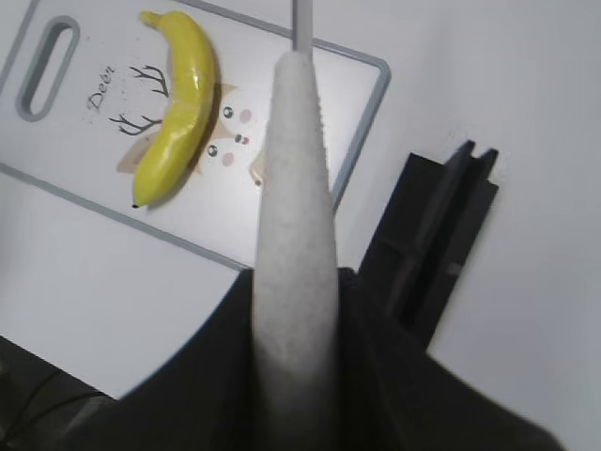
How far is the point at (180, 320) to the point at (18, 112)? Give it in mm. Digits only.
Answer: 267
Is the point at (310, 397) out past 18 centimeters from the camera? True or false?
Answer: False.
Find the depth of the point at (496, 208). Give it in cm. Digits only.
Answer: 38.7
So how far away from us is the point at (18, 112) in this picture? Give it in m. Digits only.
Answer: 0.467
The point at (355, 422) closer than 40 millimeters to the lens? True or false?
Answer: False.
